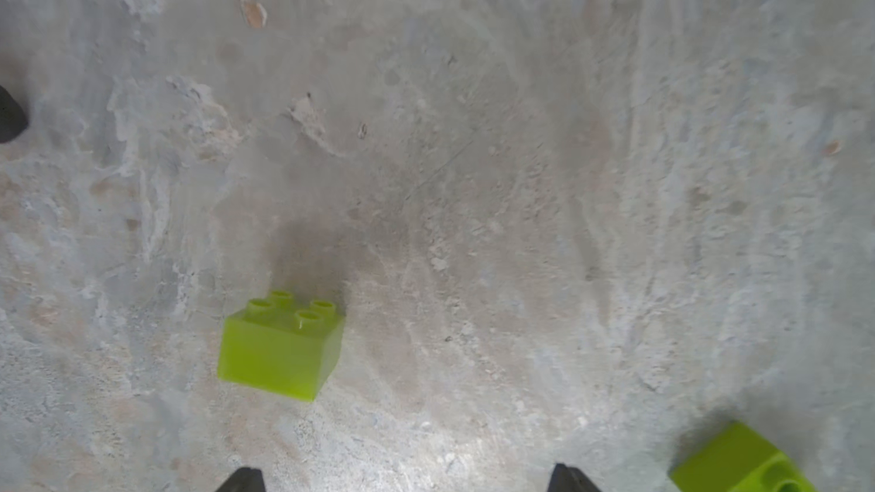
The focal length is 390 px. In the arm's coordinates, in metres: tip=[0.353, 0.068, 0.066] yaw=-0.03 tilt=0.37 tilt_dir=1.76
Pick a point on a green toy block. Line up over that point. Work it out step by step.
Green toy block: pixel (739, 480)
Going straight down, the gripper lands at: (419, 382)
Gap right in the picture ≈ 0.107 m
Gap up in the picture ≈ -0.020 m
Picture right, in the arm's axes = (cos(yaw), sin(yaw)) = (cos(-0.03), sin(-0.03)) = (1.000, -0.030)
Picture up, in the arm's axes = (-sin(yaw), cos(yaw)) = (0.030, 1.000)
Move = gap right × picture right + gap up × picture up = 0.107 × (1.000, -0.030) + (-0.020) × (0.030, 1.000) = (0.106, -0.023) m
Target = tip + move = (0.353, 0.068) + (0.106, -0.023) = (0.459, 0.045) m
Length of the move = √(0.106² + (-0.023)²) = 0.108 m
Lined up to begin with (within 0.02 m)? 0.108 ≥ 0.02, so no
